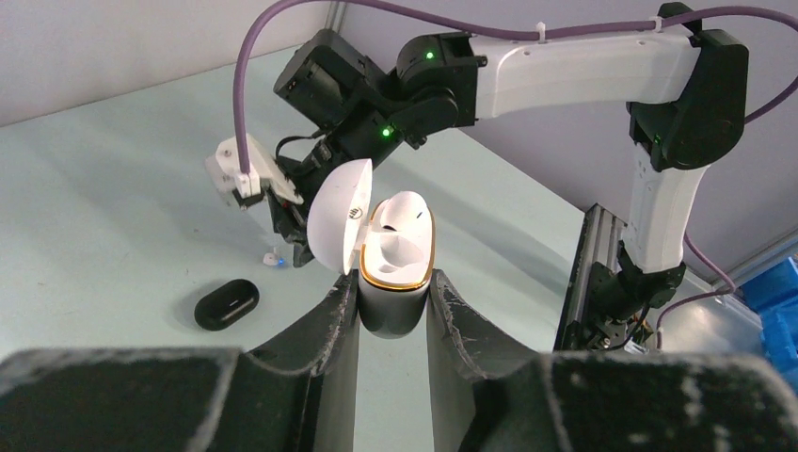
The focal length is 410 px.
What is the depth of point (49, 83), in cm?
48.4
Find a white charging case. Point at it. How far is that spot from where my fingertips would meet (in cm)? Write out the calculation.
Where the fingertips would meet: pixel (397, 278), depth ≈ 14.9 cm
White charging case: pixel (386, 239), depth ≈ 12.7 cm
Ahead = object depth − fingertip depth = 12.7 − 14.9 = -2.2 cm
Right of the fingertips ≈ -0.3 cm
Down from the fingertips ≈ -1.5 cm
Straight-line distance = √(ahead² + right² + down²) = √((-2.2)² + (-0.3)² + (-1.5)²) = 2.7 cm
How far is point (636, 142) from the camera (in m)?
0.437
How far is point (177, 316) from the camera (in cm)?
39.9
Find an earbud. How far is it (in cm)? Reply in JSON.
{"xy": [406, 206], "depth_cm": 13.8}
